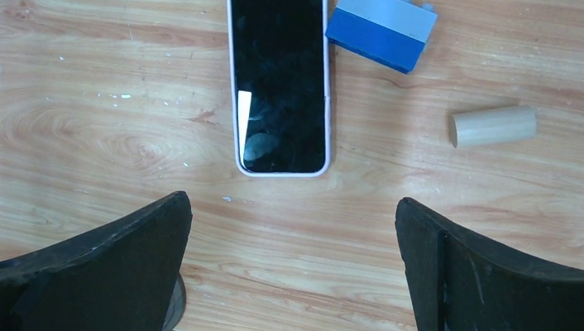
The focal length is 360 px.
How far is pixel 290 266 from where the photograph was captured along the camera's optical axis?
0.304 metres

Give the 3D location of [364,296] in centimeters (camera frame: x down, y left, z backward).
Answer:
(10.9, -6.0, -29.4)

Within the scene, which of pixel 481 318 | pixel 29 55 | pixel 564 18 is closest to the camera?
pixel 481 318

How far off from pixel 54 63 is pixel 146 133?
0.353 ft

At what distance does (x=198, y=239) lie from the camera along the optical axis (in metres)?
0.319

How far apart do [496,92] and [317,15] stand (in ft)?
0.462

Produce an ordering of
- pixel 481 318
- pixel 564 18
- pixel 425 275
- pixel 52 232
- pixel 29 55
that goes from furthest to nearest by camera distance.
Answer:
pixel 52 232 → pixel 29 55 → pixel 564 18 → pixel 425 275 → pixel 481 318

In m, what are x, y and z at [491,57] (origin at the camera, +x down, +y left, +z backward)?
(-0.077, -0.143, -0.244)

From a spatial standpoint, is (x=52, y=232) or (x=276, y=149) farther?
(x=52, y=232)

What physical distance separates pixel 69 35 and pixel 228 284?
25.9 cm

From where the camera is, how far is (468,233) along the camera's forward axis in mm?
98

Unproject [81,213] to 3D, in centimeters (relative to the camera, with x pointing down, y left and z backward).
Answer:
(4.5, 19.8, -34.1)

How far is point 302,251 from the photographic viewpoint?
299 mm

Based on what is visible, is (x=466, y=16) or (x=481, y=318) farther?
(x=466, y=16)

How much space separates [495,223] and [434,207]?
0.046 meters

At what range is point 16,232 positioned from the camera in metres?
0.361

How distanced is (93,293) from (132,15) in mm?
277

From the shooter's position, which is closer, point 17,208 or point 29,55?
point 29,55

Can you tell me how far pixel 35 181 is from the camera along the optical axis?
34.6cm

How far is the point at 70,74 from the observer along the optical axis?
0.319 meters

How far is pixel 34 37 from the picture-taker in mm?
321

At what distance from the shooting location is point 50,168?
0.340 meters

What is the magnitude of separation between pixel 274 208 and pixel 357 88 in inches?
4.66
